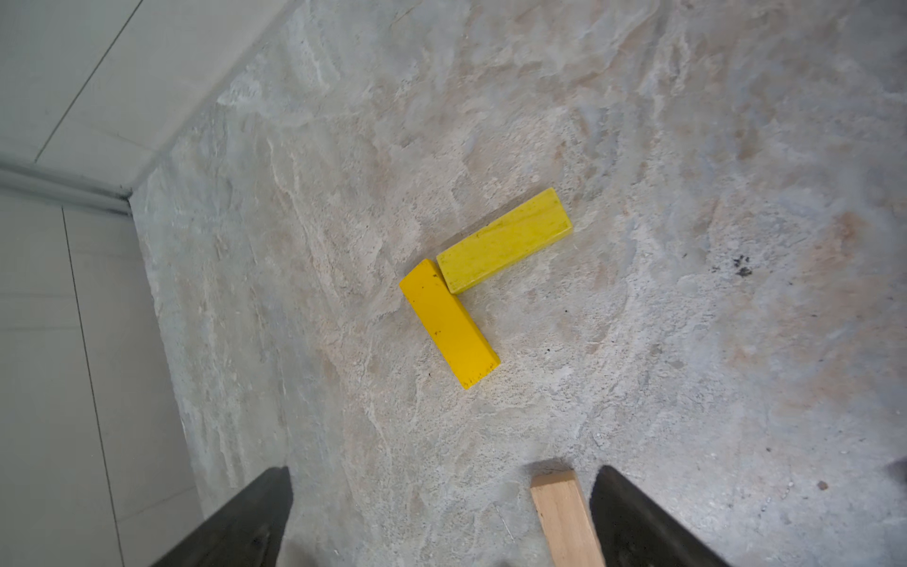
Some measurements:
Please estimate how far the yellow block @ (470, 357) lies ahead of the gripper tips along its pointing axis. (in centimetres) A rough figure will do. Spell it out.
Eleven centimetres
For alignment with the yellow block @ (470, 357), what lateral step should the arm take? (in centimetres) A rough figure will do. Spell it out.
Two centimetres to the right
